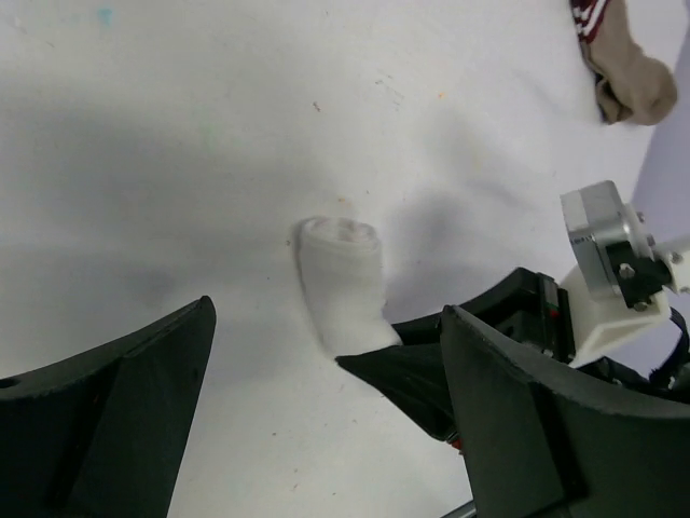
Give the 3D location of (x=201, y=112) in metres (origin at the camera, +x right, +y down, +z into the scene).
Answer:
(-0.064, -0.067, 0.188)

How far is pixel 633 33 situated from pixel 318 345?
51.5cm

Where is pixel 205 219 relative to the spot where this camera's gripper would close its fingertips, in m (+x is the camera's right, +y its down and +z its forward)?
(-0.061, -0.038, 0.054)

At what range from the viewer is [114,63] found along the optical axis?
162 mm

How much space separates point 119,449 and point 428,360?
178mm

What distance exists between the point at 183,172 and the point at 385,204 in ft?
0.45

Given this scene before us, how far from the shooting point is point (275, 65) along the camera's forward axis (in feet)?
0.68

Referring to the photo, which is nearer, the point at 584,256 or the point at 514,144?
the point at 584,256

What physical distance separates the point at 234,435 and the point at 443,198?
220 millimetres

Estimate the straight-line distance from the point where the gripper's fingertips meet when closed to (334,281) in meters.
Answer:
0.10

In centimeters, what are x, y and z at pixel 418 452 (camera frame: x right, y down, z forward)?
(7.2, 18.3, 40.3)

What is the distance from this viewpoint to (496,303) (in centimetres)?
22.9

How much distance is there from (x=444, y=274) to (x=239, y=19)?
0.24 metres

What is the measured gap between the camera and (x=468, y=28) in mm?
291

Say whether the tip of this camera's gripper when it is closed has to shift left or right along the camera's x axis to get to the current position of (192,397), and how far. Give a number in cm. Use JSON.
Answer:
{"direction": "left", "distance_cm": 4.0}

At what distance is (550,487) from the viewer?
0.233 ft

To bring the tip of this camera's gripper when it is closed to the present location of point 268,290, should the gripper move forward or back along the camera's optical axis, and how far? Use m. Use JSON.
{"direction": "forward", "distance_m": 0.089}

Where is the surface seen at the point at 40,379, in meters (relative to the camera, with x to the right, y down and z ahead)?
(-0.056, 0.022, 0.078)

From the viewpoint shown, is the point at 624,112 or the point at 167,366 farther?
the point at 624,112

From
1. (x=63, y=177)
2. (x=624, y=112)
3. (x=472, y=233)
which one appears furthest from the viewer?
(x=624, y=112)

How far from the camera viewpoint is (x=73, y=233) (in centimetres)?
16.8

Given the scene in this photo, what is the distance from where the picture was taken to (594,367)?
217 millimetres

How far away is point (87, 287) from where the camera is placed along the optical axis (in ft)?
0.58

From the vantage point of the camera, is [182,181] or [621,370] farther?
[621,370]

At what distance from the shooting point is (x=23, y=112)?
5.83 inches

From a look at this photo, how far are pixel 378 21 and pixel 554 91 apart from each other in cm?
23.7

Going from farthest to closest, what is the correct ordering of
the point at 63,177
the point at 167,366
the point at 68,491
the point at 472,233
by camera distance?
the point at 472,233, the point at 63,177, the point at 167,366, the point at 68,491
